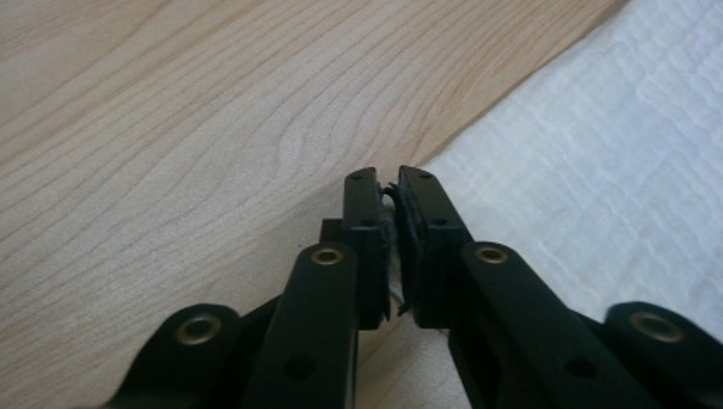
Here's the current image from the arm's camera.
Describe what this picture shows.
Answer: A robot gripper with its jaws together is seen over a light wood-grain surface, with a white, quilted-looking cloth or pad lying on the right.
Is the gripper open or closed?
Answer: Closed, or very nearly so
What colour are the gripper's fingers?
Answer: Black
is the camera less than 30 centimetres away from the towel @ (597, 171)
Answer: yep
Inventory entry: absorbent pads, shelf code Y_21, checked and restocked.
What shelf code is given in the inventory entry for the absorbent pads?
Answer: Y_21
